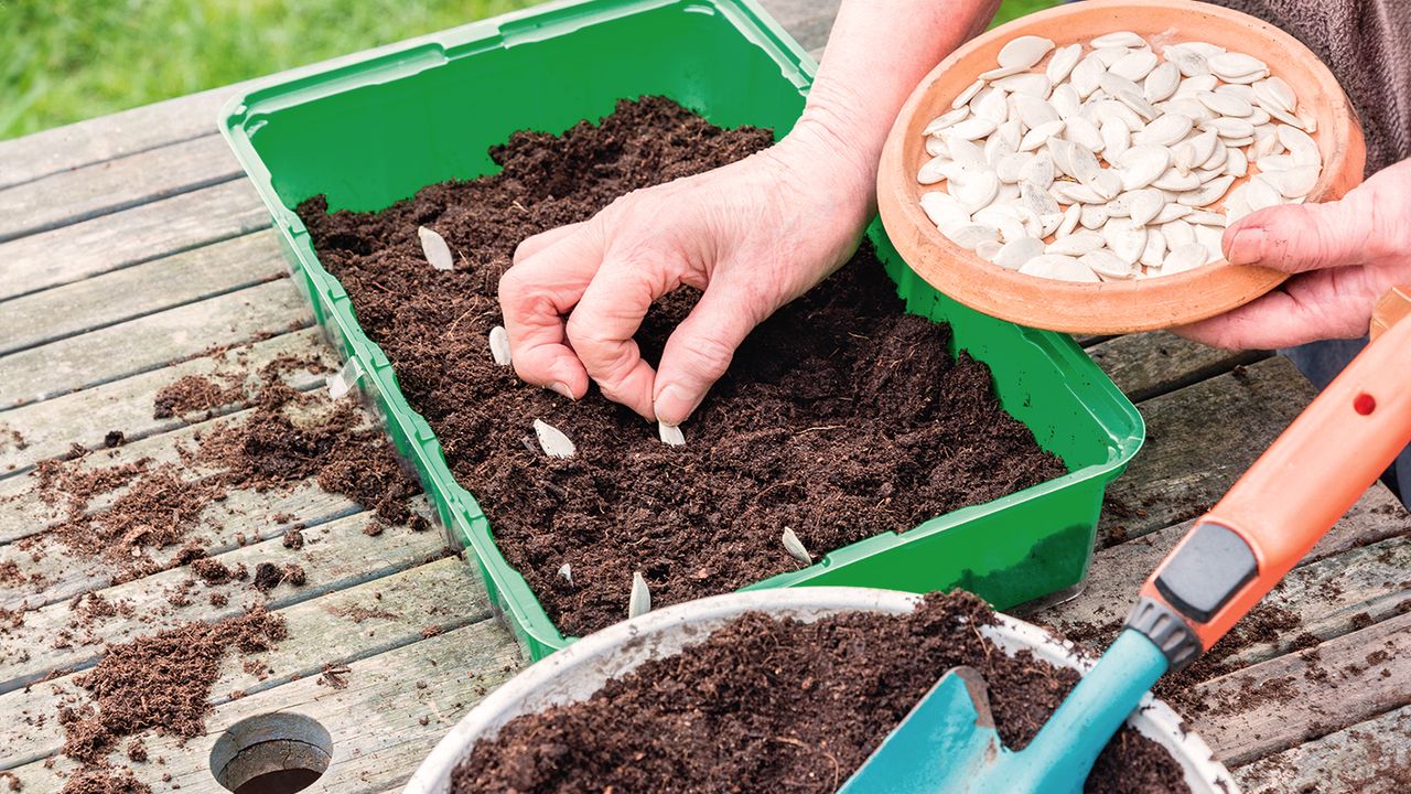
[request] Which one is less deep in the scene, the white pot rim or the pile of pumpkin seeds? Reply in plain English.
[reply] The white pot rim is nearer the lens.
[request] What length does the pile of pumpkin seeds have? Reply in plain English.
[reply] It comes to about 142 millimetres.
[request] how wide the black rubber grip is? Reply in plain English.
[reply] 26 millimetres, roughly.
[request] What's the overall length of the white pot rim? Reply in plain English.
[reply] It comes to about 208 millimetres.
